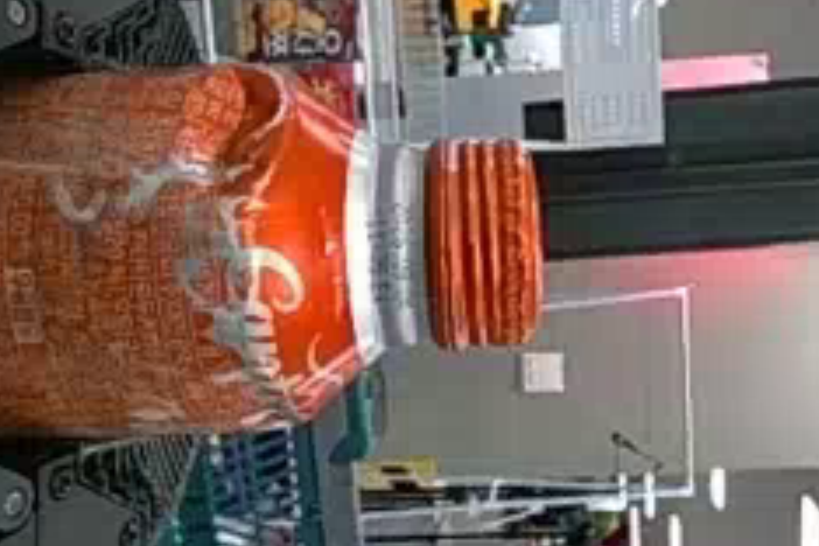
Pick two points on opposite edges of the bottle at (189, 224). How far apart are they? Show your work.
True size ≈ 6.3 cm
Edges: (183, 72), (199, 429)
Size in the image = √((199 - 183)² + (429 - 72)²) = 357 px
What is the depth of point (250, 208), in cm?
12.0
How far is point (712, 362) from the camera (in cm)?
234.6
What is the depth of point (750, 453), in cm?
237.7
